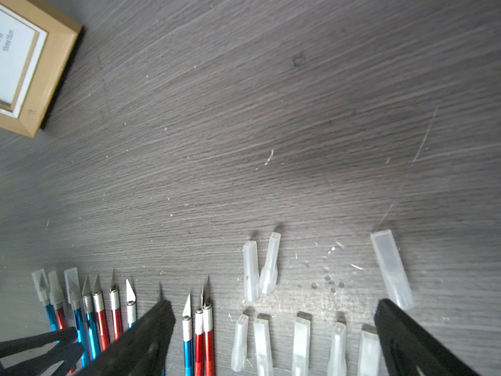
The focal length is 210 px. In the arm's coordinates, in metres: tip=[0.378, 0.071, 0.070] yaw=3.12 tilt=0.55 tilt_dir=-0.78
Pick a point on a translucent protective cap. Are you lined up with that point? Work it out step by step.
Translucent protective cap: pixel (384, 243)
Where the gripper would land: (314, 259)
Gap right in the picture ≈ 0.043 m
Gap up in the picture ≈ 0.018 m
Picture right, in the arm's axes = (cos(yaw), sin(yaw)) = (cos(3.12), sin(3.12)) = (-1.000, 0.022)
Picture up, in the arm's axes = (-sin(yaw), cos(yaw)) = (-0.022, -1.000)
Move = gap right · picture right + gap up · picture up = 0.043 · (-1.000, 0.022) + 0.018 · (-0.022, -1.000) = (-0.043, -0.017) m
New position = tip + move = (0.378, 0.071) + (-0.043, -0.017) = (0.335, 0.054) m
Length of the move = √((-0.043)² + (-0.017)²) = 0.046 m
Lined up (within 0.02 m)? 0.046 ≥ 0.02, so no
